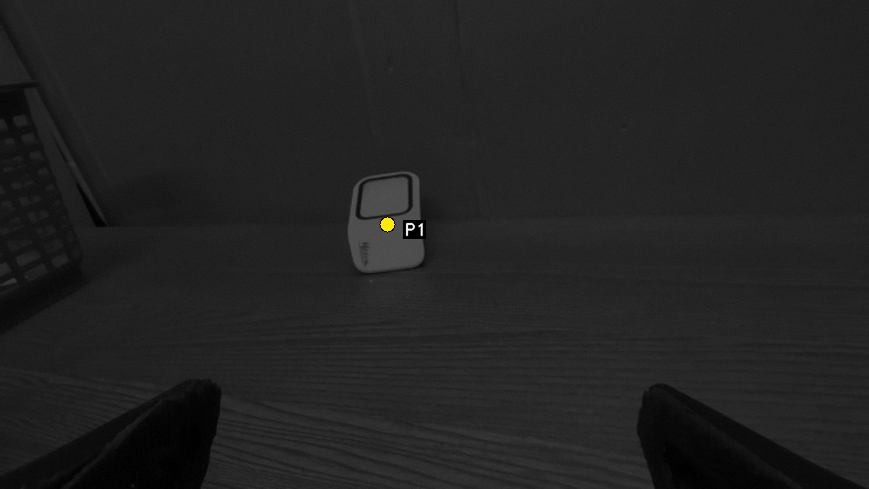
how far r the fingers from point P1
43.5 cm
